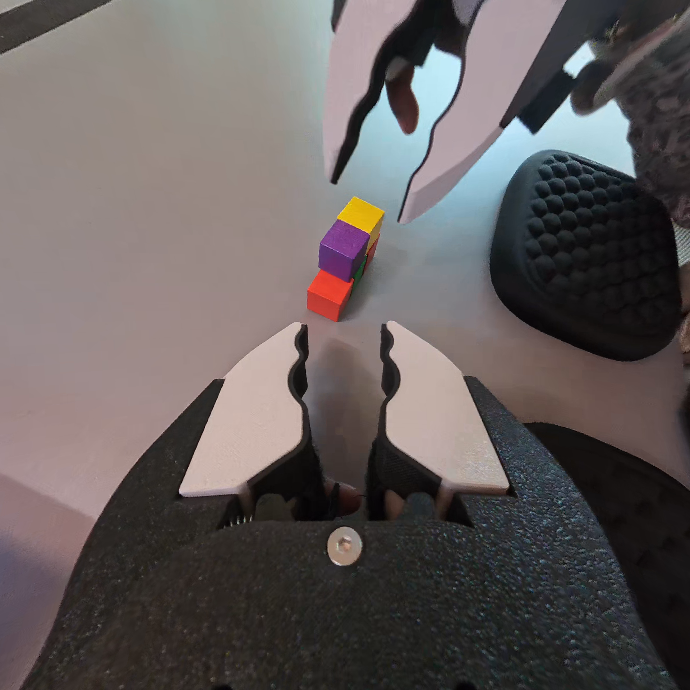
As seen in the photo, which lies farther from the camera: the pale counter at (x=149, y=187) or pixel (x=152, y=414)? Answer in a sentence.
Answer: Between the pale counter at (x=149, y=187) and pixel (x=152, y=414), the more distant from the lens is the pale counter at (x=149, y=187).
What depth does the camera see pixel (x=303, y=23) at? Answer in a sentence.
Answer: From where the picture was taken, pixel (x=303, y=23) is about 31.7 cm away.
Give me the depth of pixel (x=197, y=304). Answer in a sentence.
Answer: Along the camera's viewing axis, pixel (x=197, y=304) is 16.9 cm out.
depth from camera for pixel (x=450, y=145)
Answer in a sentence.
Answer: From the lens, pixel (x=450, y=145) is about 12.6 cm away.
Next: pixel (x=216, y=146) or pixel (x=22, y=636), which is closer to the camera? Answer in a sentence.
Answer: Comparing pixel (x=216, y=146) with pixel (x=22, y=636), the nearer to the camera is pixel (x=22, y=636).
Give the depth of pixel (x=352, y=270) relative to the camera. Answer in a sentence.
Answer: Seen from the camera, pixel (x=352, y=270) lies at a depth of 15.4 cm.
Please give distance of pixel (x=152, y=414) from pixel (x=303, y=23). Answer in a sentence.
Answer: In the real scene, pixel (x=152, y=414) and pixel (x=303, y=23) are separated by 42.7 cm, point to point.
